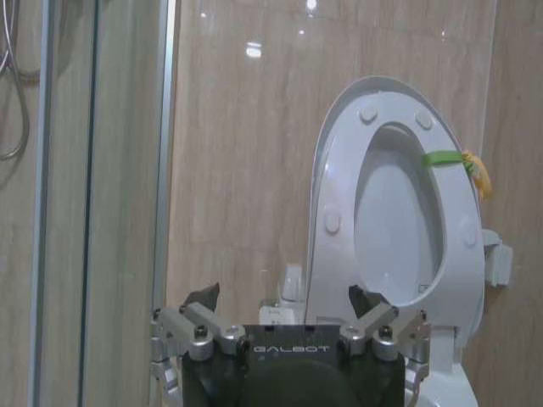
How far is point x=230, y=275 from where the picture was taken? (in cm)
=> Looks like 89.7 cm.
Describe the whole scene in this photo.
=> The photo shows a bathroom with shiny beige wall panels and a white toilet whose seat is up. A glass partition stands on the left, with a shower hose behind it. A black and silver robot gripper reaches in from the bottom edge.
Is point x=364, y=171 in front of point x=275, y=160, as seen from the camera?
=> Yep.
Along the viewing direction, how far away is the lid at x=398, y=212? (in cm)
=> About 65.5 cm from the camera.
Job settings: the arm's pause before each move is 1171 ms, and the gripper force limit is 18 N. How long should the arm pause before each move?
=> The arm should pause for 1171 ms before each move.
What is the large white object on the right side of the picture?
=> It is a toilet with its seat raised.
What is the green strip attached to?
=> The raised toilet seat
